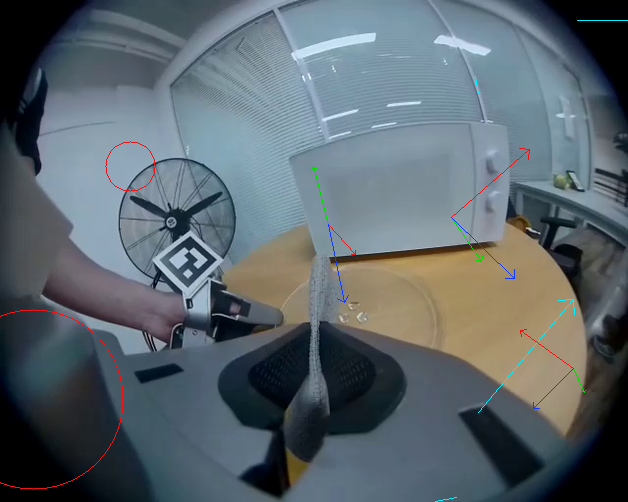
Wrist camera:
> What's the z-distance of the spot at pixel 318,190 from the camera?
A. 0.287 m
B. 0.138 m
A
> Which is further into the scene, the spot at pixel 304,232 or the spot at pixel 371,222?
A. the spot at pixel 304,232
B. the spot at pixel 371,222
A
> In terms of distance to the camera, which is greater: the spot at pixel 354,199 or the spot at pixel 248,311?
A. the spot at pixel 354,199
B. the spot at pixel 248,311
A
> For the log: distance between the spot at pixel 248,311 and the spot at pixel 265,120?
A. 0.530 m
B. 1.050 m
B
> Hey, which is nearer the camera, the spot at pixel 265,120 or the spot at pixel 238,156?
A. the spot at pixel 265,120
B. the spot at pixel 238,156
A
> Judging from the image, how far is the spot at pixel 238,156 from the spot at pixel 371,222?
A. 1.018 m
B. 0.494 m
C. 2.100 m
A
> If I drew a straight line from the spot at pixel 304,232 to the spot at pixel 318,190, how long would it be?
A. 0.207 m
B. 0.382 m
B
